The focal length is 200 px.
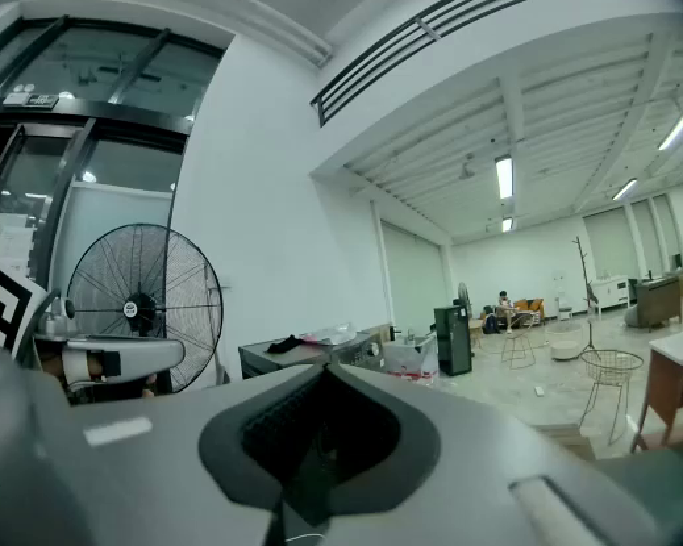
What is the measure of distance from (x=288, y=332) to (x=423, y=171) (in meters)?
2.558

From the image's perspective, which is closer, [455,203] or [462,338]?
[462,338]

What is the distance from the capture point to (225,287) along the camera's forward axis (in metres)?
1.181

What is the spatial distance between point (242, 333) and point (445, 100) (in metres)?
2.233

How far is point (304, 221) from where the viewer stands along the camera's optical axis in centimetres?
177.8

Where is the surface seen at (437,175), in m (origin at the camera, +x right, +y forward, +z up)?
(1.373, 2.522, 1.368)

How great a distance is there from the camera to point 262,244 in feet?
4.688

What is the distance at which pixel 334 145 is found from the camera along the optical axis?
65.36 inches

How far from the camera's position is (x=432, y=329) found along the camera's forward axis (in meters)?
3.973

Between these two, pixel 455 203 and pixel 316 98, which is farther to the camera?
pixel 455 203

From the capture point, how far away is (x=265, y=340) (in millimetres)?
1314

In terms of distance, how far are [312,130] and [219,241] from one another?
185.5 cm

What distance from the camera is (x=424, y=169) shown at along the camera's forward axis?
2.375 m

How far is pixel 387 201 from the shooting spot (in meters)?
2.995

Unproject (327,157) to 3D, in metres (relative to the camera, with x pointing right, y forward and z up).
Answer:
(-0.128, 1.733, 1.105)

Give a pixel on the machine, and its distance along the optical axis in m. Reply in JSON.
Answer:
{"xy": [300, 353], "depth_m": 0.776}

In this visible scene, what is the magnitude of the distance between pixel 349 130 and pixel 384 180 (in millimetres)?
1208

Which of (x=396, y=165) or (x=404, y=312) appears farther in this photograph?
(x=404, y=312)
